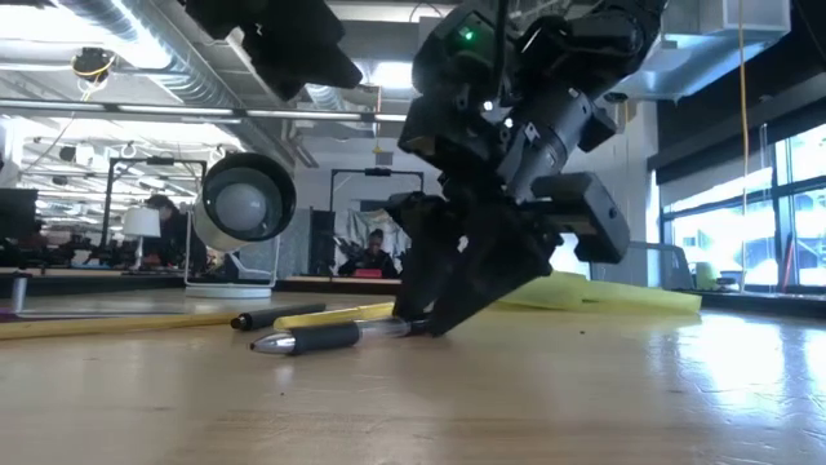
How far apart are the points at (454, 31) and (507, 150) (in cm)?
9.9
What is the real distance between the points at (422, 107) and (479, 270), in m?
0.105
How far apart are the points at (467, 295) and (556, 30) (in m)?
0.195
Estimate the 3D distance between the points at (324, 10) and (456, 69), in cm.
11.8
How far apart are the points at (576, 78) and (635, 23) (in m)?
0.051
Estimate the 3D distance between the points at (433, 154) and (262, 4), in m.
0.126
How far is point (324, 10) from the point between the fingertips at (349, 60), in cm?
2.8
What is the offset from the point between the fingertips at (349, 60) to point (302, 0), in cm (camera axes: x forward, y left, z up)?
-2.3, 1.9, 2.0
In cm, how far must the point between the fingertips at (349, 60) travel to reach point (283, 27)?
3.7
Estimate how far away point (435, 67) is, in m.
0.304
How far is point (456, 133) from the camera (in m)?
0.244
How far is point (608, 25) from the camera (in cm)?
29.1
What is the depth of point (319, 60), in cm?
25.5
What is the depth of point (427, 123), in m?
0.246
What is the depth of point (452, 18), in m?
0.294
